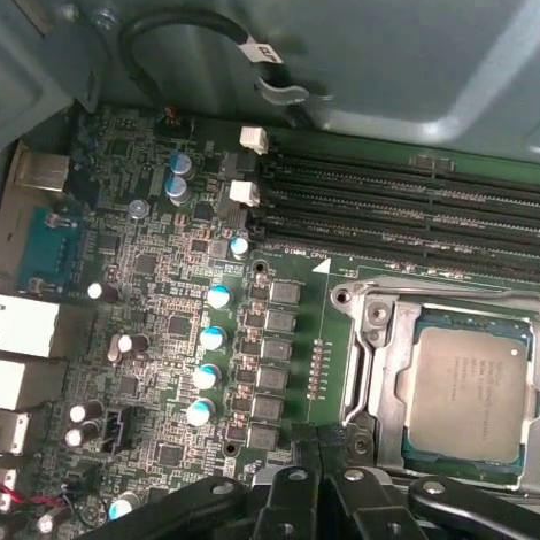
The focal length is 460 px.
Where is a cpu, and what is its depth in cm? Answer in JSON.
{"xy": [463, 380], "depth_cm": 15.9}
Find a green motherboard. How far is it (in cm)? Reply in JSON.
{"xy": [143, 218], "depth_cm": 17.6}
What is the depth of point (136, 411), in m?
0.166
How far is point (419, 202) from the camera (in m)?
0.175
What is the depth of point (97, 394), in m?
0.167
